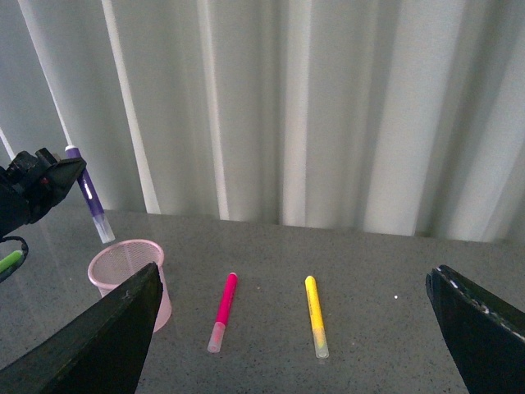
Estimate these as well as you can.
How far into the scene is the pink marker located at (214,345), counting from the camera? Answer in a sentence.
The pink marker located at (214,345) has a depth from the camera of 413 mm.
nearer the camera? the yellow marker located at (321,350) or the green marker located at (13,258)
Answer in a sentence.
Of the yellow marker located at (321,350) and the green marker located at (13,258), nearest the camera position is the yellow marker.
